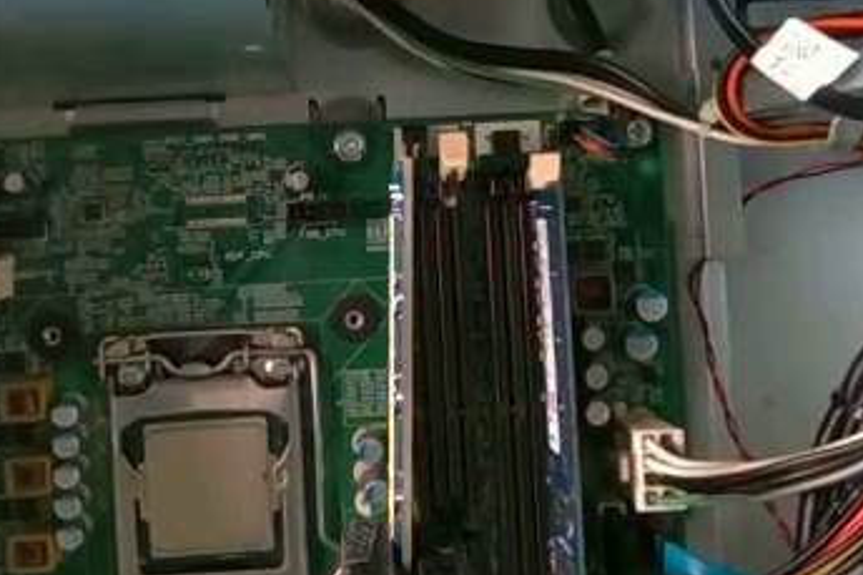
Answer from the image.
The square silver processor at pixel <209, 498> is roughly 3.3 centimetres across.
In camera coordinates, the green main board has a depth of 25.0 centimetres.
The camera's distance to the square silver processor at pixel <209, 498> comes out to 24.1 centimetres.
